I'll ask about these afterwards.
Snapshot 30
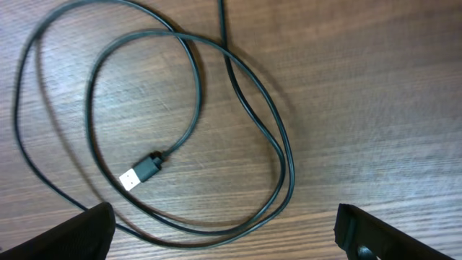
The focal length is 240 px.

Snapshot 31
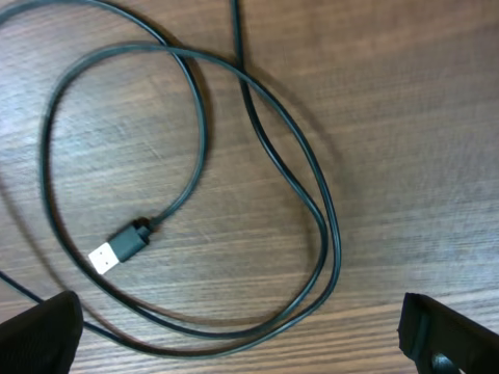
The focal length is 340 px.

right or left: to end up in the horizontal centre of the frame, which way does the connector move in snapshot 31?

right

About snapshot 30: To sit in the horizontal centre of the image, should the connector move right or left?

right

